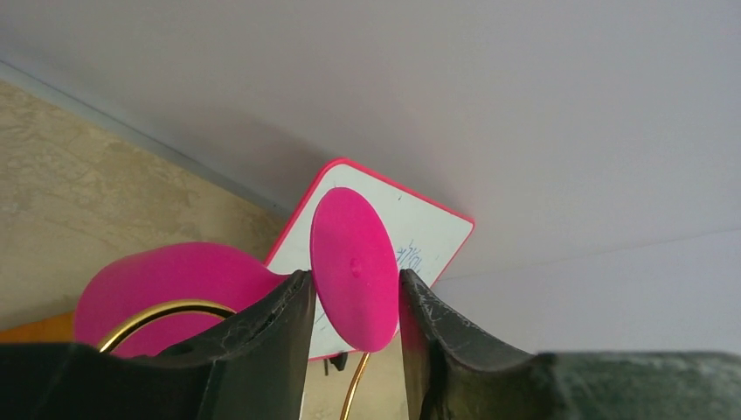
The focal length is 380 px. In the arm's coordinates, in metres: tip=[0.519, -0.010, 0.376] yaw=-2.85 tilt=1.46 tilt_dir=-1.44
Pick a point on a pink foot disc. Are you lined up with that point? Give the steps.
Pink foot disc: pixel (354, 262)
Spot straight below the gripper: (339, 281)
Gap right in the image ≈ 0.009 m
Gap up in the image ≈ 0.011 m
Image right, in the arm's axes = (cos(yaw), sin(yaw)) = (cos(-2.85), sin(-2.85)) = (-0.958, -0.287)
Image up, in the arm's axes = (-sin(yaw), cos(yaw)) = (0.287, -0.958)
Move = gap right × image right + gap up × image up = 0.009 × (-0.958, -0.287) + 0.011 × (0.287, -0.958) = (-0.005, -0.013) m
Target = tip + move = (0.519, -0.010) + (-0.005, -0.013) = (0.514, -0.023) m
Length of the move = √((-0.005)² + (-0.013)²) = 0.014 m
Lined up (within 0.02 m)? 0.014 < 0.02, so yes
